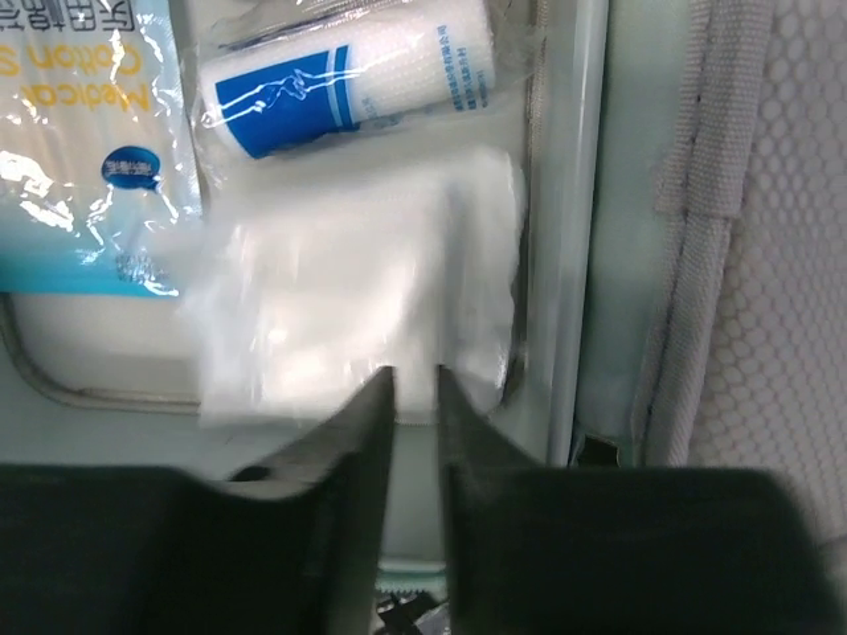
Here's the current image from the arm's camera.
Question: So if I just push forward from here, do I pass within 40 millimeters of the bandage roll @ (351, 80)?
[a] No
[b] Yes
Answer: a

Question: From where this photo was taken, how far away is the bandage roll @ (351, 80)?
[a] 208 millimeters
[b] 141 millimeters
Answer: b

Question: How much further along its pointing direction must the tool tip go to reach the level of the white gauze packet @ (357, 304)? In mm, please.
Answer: 28 millimeters.

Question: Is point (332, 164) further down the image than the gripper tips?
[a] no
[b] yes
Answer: a

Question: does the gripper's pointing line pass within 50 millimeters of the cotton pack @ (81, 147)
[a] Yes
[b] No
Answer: b

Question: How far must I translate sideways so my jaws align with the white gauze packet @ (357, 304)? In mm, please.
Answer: Left: 19 millimeters.

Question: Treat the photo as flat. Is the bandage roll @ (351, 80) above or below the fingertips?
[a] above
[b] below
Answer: a

